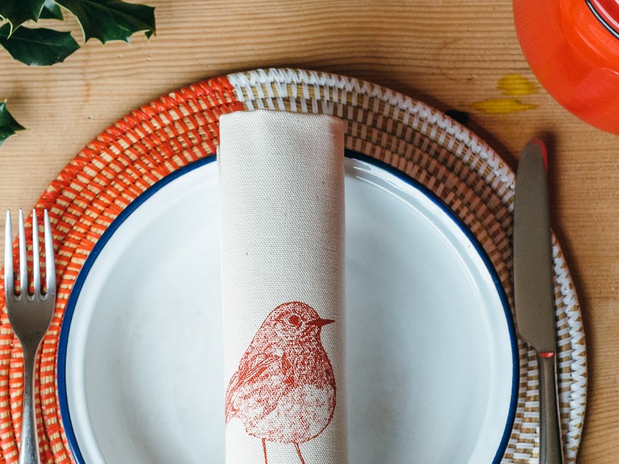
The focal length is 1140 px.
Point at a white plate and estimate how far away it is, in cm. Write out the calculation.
Location: (387, 386)
Endpoints: (57, 373), (514, 370)
Size in the image = √((514 − 57)² + (373 − 370)²) = 457 px
Actual size ≈ 24.0 cm
Distance from the camera = focal length × actual size ÷ size in the image = 1140 × 24.0 ÷ 457 = 59.9 cm
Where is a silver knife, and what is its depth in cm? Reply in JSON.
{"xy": [544, 345], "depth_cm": 58.7}
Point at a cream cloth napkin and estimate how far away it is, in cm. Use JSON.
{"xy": [285, 364], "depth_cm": 53.2}
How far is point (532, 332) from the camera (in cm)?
58.8
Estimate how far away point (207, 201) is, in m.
0.600
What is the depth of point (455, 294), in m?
0.598
